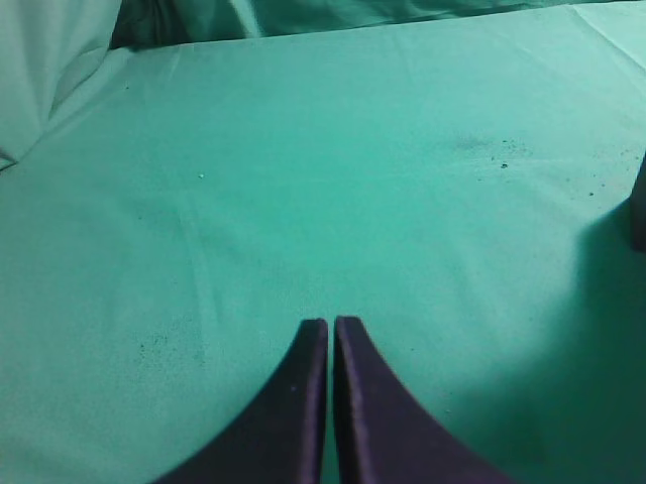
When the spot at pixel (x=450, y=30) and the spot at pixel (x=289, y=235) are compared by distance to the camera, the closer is the spot at pixel (x=289, y=235).
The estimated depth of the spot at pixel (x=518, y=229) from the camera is 32.9 centimeters.
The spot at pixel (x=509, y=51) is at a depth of 51.0 centimeters.
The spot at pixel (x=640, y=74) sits 45.9 centimeters from the camera.
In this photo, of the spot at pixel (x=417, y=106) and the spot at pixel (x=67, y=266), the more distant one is the spot at pixel (x=417, y=106).
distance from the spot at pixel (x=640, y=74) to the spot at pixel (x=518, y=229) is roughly 25.1 centimeters
